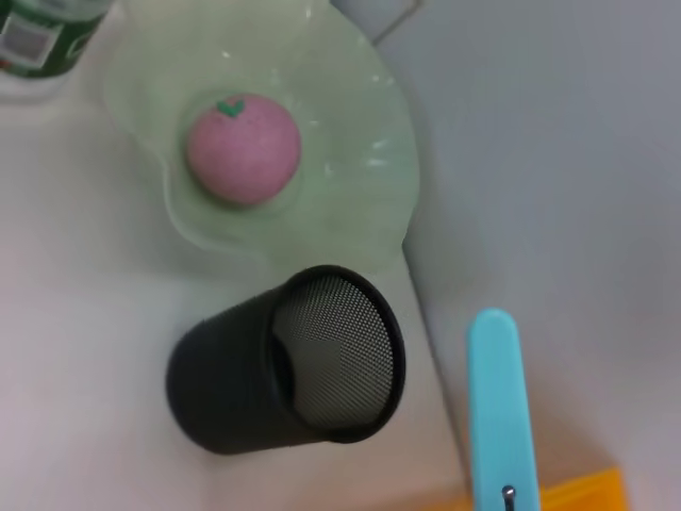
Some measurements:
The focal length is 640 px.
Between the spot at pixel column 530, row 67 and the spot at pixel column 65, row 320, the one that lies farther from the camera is the spot at pixel column 530, row 67.
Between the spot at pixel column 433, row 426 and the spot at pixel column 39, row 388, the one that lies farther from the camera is the spot at pixel column 433, row 426.
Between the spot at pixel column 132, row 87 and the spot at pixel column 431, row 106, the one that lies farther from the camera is the spot at pixel column 431, row 106.
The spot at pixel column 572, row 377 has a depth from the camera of 415mm.
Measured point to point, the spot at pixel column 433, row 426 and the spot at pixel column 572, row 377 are 108mm apart.
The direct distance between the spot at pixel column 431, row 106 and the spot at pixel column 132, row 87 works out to 222mm.
